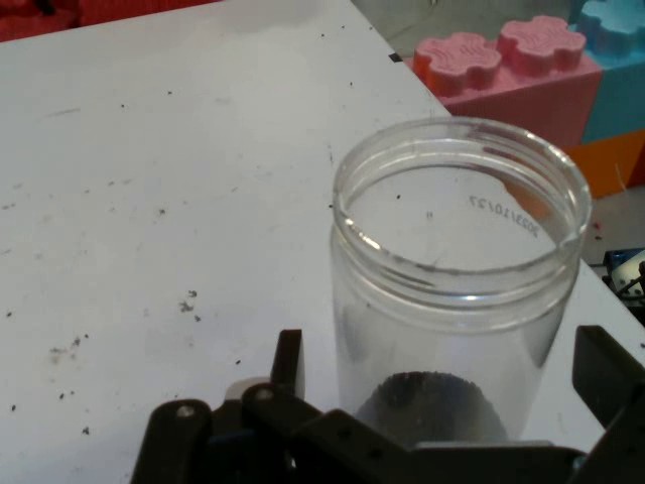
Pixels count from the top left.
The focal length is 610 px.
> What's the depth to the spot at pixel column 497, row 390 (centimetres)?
17
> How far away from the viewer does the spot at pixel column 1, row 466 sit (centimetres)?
30
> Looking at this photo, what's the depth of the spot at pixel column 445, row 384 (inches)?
6
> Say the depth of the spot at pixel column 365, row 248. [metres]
0.14
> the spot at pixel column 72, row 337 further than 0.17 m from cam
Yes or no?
Yes.
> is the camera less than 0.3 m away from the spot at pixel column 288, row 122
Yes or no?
No.
